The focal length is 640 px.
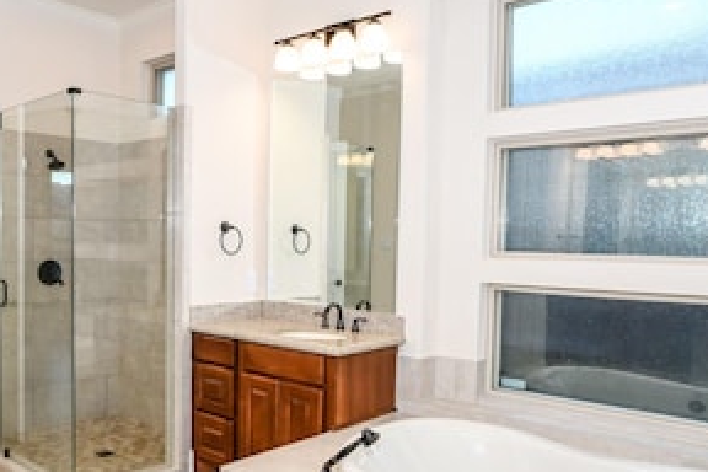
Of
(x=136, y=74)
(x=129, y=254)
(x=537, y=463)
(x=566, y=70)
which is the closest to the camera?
(x=537, y=463)

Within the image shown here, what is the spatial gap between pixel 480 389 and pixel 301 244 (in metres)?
1.28

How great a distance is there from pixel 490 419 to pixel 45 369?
8.10 feet

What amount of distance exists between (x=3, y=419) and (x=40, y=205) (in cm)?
128

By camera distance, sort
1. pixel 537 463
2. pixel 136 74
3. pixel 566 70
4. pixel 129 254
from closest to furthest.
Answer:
pixel 537 463 < pixel 566 70 < pixel 129 254 < pixel 136 74

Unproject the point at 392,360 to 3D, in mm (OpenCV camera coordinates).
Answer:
(166, 626, 3199)

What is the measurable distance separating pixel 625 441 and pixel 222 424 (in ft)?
6.06

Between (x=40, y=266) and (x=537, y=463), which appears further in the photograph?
(x=40, y=266)

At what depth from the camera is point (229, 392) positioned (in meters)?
3.20

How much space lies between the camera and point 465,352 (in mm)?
3158

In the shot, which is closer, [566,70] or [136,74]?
[566,70]

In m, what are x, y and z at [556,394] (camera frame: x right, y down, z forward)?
(0.90, 0.74, 3.05)

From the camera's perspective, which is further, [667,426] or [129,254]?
[129,254]

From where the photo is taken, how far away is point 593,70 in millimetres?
2992

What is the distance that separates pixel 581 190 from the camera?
3.01m

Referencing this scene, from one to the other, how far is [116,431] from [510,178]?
2729 mm

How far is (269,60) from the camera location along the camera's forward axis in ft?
12.4

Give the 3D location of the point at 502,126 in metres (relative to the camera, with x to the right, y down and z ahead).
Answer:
(0.66, -0.49, 3.13)

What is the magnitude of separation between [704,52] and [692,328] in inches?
42.5

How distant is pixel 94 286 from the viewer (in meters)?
3.58

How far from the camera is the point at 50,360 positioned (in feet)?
11.4

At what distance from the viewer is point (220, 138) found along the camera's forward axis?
3528 millimetres

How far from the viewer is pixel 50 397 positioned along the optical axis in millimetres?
3501
